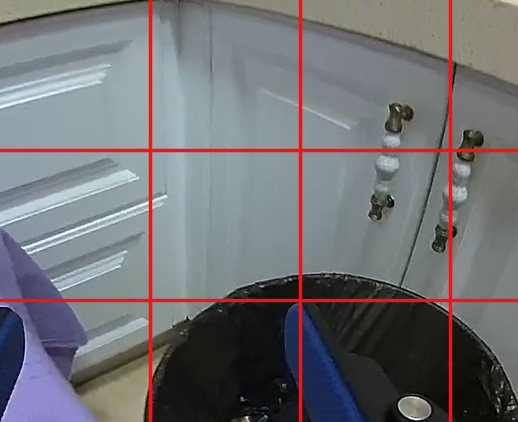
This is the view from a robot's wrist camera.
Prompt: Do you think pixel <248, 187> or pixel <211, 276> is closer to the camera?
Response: Pixel <248, 187>

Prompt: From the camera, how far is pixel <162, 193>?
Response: 0.750 m

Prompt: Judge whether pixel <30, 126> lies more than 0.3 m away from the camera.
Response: Yep

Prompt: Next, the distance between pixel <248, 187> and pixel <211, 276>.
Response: 0.228 m

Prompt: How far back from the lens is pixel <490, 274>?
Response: 0.410 m

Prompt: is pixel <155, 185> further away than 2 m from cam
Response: Nope

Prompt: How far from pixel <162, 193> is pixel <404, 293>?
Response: 0.462 m

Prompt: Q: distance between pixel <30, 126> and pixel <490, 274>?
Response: 0.550 m

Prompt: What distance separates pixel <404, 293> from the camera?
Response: 0.400 m

